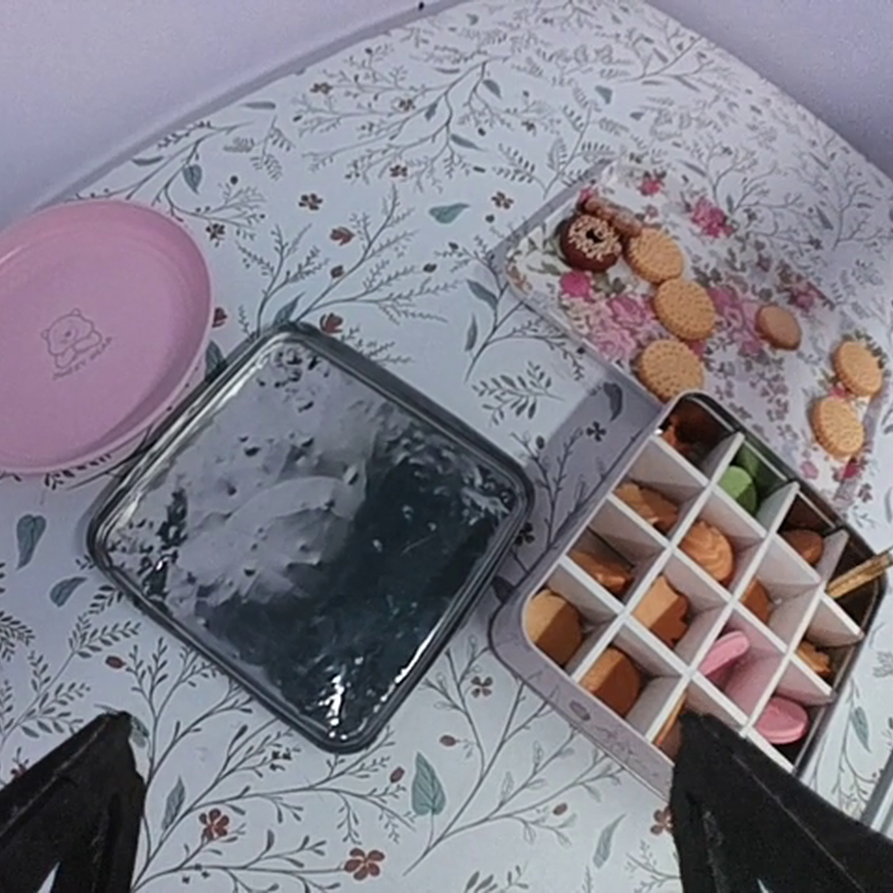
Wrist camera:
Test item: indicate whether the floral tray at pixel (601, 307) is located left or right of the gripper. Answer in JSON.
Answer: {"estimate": "right"}
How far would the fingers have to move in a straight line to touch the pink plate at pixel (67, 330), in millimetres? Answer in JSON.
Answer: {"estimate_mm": 360}
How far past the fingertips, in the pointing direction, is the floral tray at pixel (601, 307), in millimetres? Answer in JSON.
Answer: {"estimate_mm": 350}
